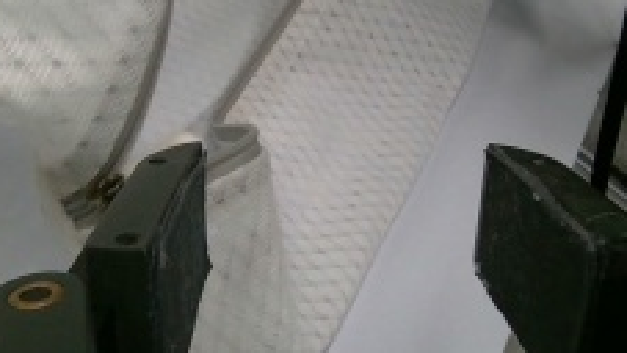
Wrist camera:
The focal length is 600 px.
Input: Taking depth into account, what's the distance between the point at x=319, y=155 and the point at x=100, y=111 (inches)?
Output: approx. 4.2 inches
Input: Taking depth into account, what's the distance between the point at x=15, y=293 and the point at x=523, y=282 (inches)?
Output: approx. 2.8 inches
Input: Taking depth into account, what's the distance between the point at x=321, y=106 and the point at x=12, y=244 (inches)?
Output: approx. 4.9 inches
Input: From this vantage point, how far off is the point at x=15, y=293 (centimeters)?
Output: approx. 6.7 centimeters
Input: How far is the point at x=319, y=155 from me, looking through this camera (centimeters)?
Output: approx. 23.0 centimeters
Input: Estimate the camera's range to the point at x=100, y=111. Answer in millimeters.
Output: approx. 137 millimeters
